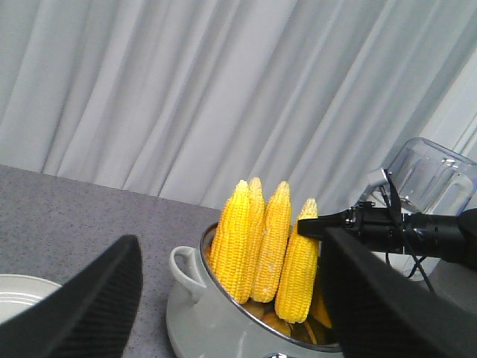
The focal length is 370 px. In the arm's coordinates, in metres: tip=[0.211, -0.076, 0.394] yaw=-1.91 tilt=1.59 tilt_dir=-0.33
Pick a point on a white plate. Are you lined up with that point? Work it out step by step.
White plate: pixel (22, 291)
Where the gripper would land, going straight down: below the image
Offset right in the image ≈ -0.124 m
Offset up in the image ≈ 0.263 m
Image right, in the arm's axes = (cos(yaw), sin(yaw)) = (cos(-1.91), sin(-1.91)) = (-0.333, -0.943)
Image up, in the arm's axes = (-sin(yaw), cos(yaw)) = (0.943, -0.333)
Move = offset right × image right + offset up × image up = -0.124 × (-0.333, -0.943) + 0.263 × (0.943, -0.333) = (0.289, 0.029) m
Target = tip + move = (0.211, -0.076) + (0.289, 0.029) = (0.500, -0.047) m
Distance to move = √(0.289² + 0.029²) = 0.290 m
Lined up (within 0.02 m)? 0.290 ≥ 0.02, so no
